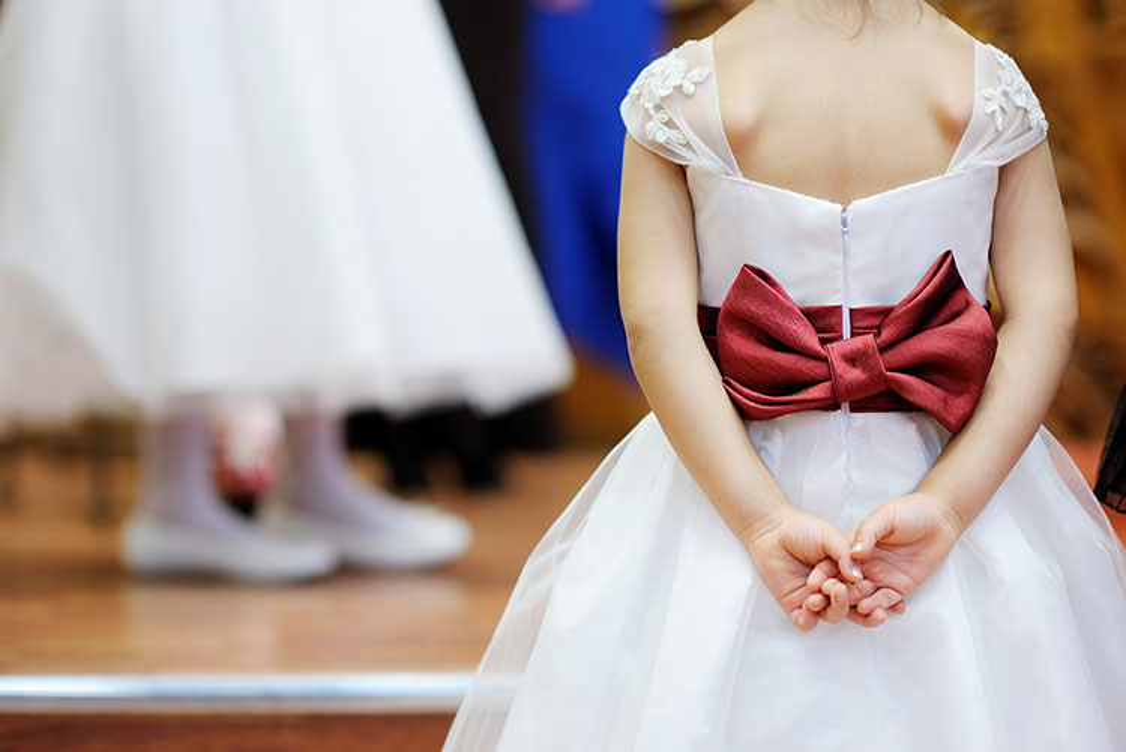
distance camera to the red satin bow: 4.5 ft.
lens-to-zipper on dress back at pixel 844,293 distance: 4.6 ft.
line length the zipper on dress back at pixel 844,293 to the red satin bow at pixel 856,365: 0.2 ft.
range to point 849,401: 4.6 ft.
